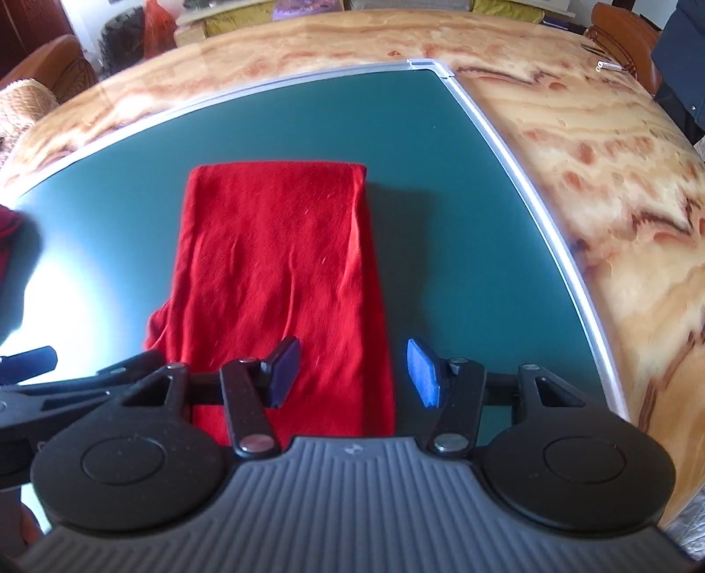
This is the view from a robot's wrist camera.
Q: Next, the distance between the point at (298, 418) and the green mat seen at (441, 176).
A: The vector from the point at (298, 418) to the green mat seen at (441, 176) has a length of 21.5cm.
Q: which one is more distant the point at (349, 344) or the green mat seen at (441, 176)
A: Of the point at (349, 344) and the green mat seen at (441, 176), the one sitting further away is the green mat seen at (441, 176).
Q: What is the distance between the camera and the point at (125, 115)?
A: In camera coordinates, the point at (125, 115) has a depth of 35.5cm.
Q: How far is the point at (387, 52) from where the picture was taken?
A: The point at (387, 52) appears at a camera distance of 38.6cm.
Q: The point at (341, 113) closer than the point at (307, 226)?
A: no
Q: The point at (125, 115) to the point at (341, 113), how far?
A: Taking depth into account, the point at (125, 115) and the point at (341, 113) are 33.3cm apart.
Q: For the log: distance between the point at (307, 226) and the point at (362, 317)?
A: In the real scene, the point at (307, 226) and the point at (362, 317) are separated by 7.0cm, point to point.
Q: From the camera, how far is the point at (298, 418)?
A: The distance between the lens and the point at (298, 418) is 16.1cm.
